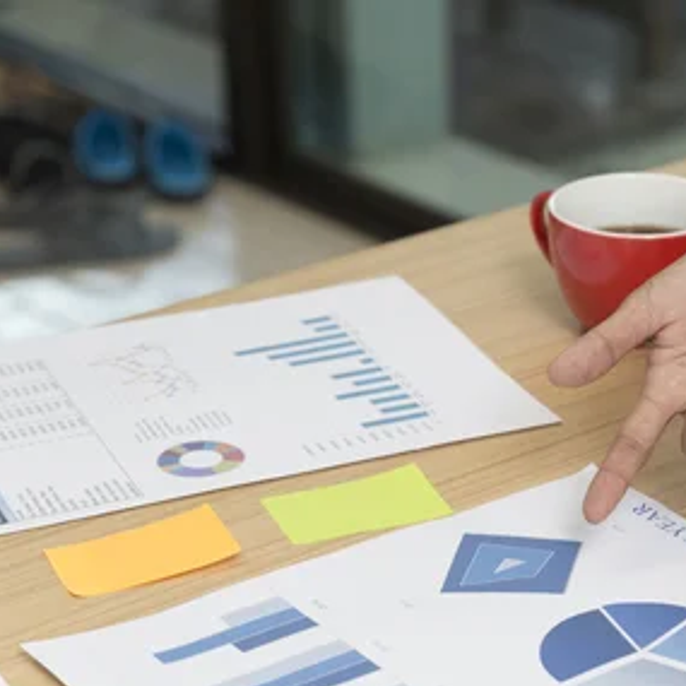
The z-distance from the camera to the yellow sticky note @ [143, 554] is 1.25 metres.
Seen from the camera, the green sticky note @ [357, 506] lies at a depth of 1.29 metres.
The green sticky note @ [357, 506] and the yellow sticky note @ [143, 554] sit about 0.10 metres from each other.
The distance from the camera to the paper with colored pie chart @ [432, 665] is 1.18 metres.
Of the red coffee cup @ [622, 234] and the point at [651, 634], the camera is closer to the point at [651, 634].
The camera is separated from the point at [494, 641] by 1.19 metres.
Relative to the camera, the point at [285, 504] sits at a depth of 1.29 metres.
